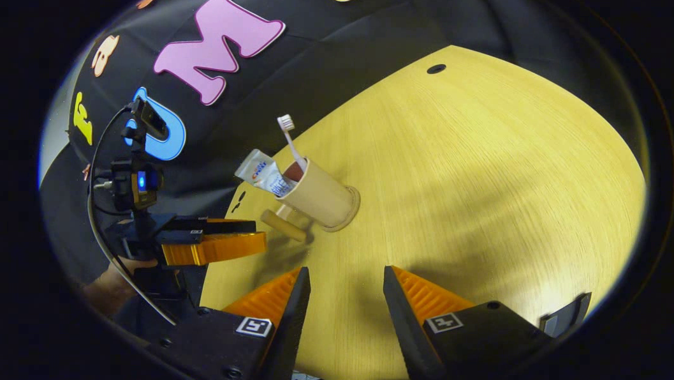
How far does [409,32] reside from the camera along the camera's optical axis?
37.8 cm

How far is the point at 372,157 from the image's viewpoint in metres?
0.356

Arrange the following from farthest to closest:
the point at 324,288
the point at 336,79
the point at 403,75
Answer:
1. the point at 336,79
2. the point at 403,75
3. the point at 324,288

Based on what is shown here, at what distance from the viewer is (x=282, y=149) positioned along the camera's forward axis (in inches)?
28.95

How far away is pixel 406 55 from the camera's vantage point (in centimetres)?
45.5

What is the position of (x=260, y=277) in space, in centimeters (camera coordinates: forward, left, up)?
(36.9, 15.7, -20.6)

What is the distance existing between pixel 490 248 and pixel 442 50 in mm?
621

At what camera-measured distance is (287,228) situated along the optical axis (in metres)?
0.312

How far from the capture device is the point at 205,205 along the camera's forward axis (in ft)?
3.152

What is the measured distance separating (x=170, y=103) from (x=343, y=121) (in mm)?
599

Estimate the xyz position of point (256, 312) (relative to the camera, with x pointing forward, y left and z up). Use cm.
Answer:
(8.5, 4.3, -7.5)

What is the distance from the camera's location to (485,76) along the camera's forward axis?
0.256 meters

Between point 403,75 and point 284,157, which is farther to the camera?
point 284,157

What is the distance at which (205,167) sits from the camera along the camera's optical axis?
2.426 ft

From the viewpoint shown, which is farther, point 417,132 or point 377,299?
point 417,132

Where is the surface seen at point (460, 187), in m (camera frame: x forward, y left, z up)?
(0.210, -0.144, 0.002)

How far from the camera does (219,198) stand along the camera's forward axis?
3.041ft

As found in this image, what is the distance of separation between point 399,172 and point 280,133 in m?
0.516

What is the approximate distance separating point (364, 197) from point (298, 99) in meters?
0.446

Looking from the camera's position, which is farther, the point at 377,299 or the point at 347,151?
the point at 347,151

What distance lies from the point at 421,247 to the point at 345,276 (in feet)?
0.353

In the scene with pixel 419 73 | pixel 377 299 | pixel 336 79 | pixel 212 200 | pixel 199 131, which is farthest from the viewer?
pixel 212 200

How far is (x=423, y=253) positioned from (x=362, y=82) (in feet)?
1.843
